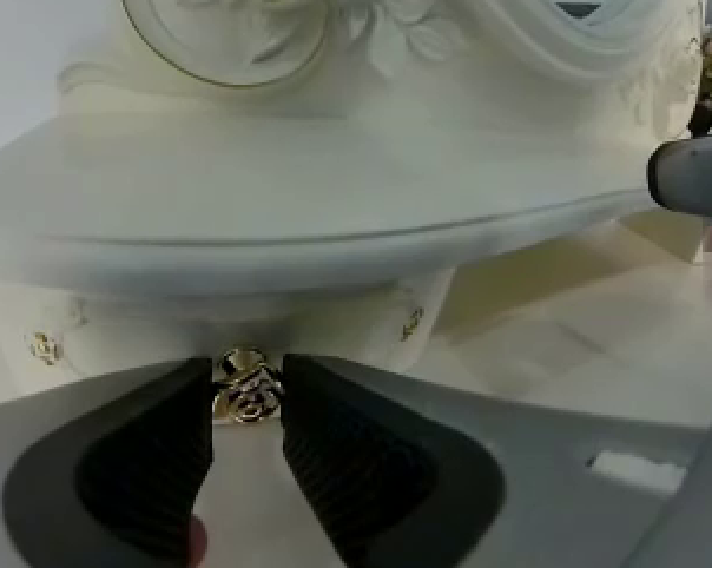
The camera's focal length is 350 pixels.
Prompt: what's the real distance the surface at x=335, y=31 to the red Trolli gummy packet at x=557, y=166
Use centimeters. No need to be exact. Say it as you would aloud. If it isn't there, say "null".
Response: null

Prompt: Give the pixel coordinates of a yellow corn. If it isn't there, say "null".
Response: null

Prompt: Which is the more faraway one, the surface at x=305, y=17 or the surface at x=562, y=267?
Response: The surface at x=562, y=267

